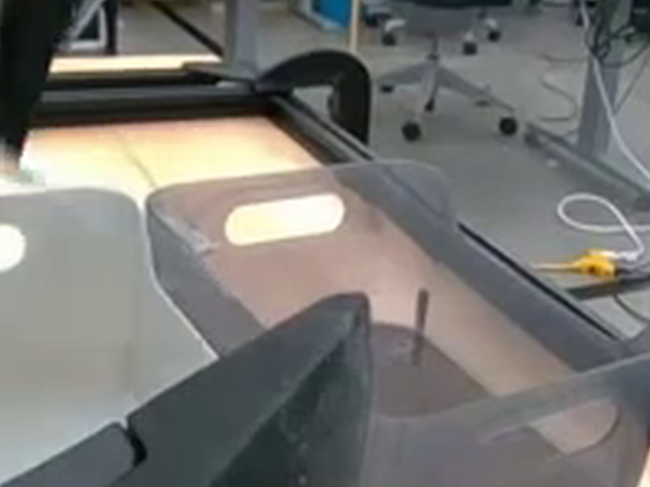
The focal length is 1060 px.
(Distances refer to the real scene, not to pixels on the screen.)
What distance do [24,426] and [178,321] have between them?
0.248 feet

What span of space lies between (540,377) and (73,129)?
1.421ft

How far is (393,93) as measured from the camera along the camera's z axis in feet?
11.549

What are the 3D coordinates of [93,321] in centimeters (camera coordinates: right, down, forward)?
(-9.3, 3.1, 46.9)

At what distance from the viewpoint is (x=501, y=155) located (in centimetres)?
305.0

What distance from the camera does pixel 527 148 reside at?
3091mm

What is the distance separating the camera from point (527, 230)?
256.4 cm

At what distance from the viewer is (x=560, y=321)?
1.452 feet

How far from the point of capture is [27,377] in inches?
18.32

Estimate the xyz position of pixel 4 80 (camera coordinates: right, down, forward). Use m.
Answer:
(-0.104, -0.055, 0.373)

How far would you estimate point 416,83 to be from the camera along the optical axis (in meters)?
3.533

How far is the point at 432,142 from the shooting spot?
311.3 centimetres

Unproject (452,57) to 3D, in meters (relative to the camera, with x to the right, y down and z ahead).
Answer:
(0.484, -0.703, 3.933)

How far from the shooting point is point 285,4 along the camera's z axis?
3641 millimetres

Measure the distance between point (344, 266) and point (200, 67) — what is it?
15.14 inches
